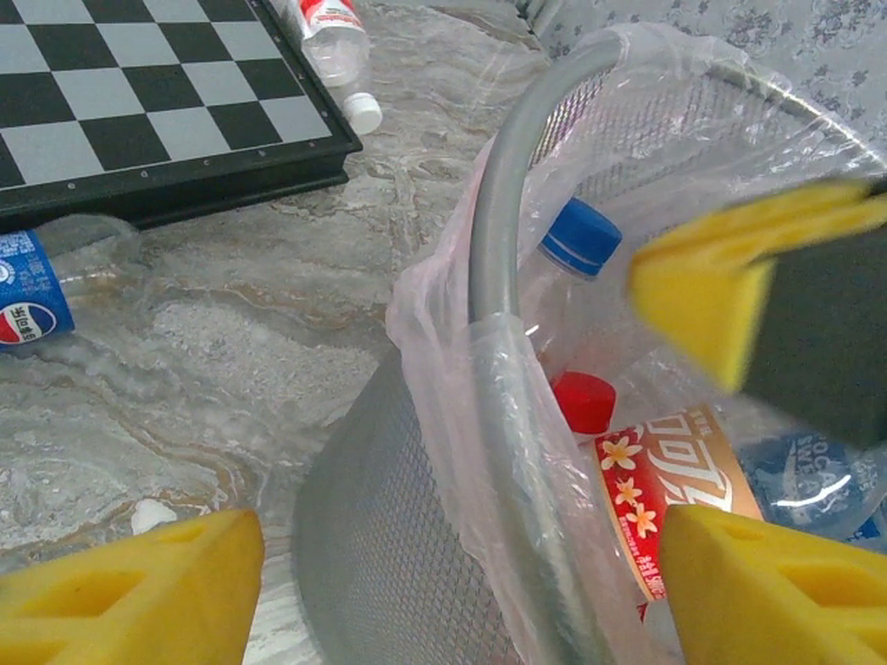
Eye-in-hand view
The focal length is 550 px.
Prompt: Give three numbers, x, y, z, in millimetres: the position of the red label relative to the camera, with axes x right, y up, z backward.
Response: 77, -54, -191

